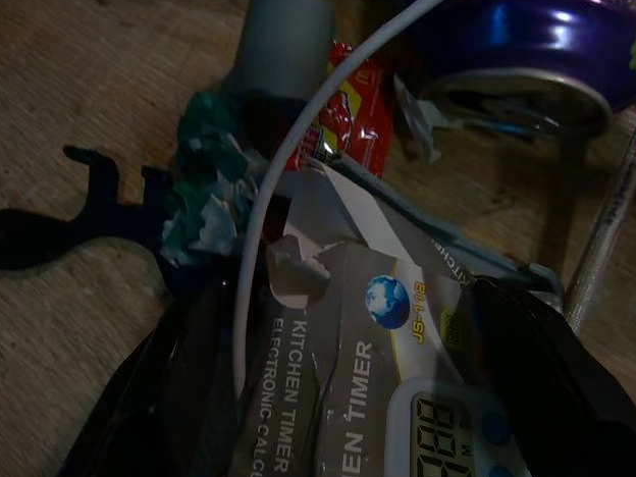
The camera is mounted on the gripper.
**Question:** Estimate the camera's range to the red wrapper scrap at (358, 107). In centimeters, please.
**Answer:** 12.3 centimeters.

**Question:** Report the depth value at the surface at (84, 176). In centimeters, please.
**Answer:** 12.5 centimeters.

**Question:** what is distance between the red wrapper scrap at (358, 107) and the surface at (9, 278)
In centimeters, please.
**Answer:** 11.2 centimeters.

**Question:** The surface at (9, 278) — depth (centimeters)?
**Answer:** 11.8 centimeters.

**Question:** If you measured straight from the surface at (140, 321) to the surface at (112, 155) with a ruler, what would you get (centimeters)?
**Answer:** 5.3 centimeters.

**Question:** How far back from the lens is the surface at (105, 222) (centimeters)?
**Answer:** 12.0 centimeters.

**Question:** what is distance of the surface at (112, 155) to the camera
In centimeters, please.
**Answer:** 12.8 centimeters.

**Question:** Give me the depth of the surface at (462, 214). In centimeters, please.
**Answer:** 12.7 centimeters.

